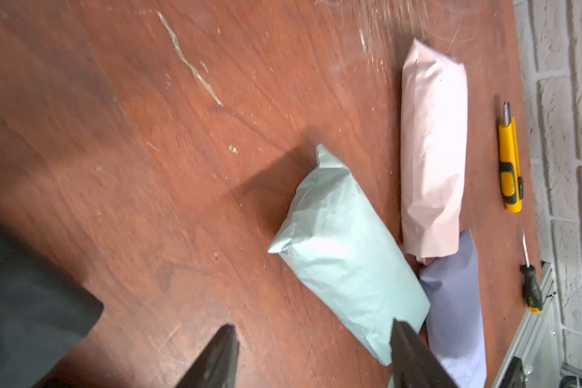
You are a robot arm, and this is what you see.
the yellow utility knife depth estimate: 0.408 metres
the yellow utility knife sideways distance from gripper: right by 0.266 metres
